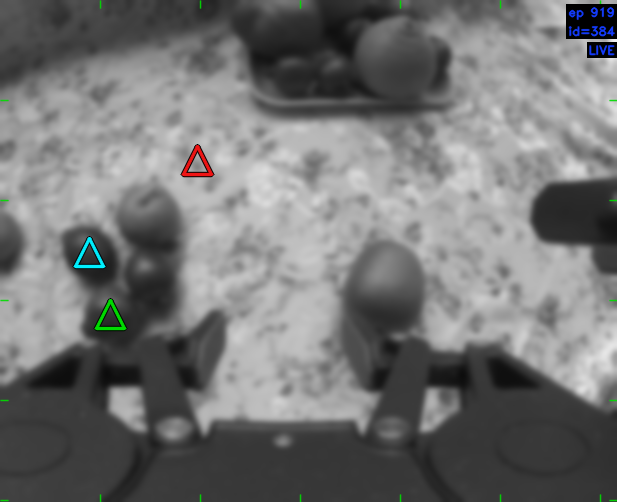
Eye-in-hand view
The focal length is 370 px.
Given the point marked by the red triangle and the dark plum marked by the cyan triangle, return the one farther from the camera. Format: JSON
{"answer": "point marked by the red triangle"}
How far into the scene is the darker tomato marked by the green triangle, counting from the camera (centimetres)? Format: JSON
{"answer_cm": 19.3}
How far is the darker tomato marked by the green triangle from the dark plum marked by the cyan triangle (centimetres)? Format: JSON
{"answer_cm": 4.4}
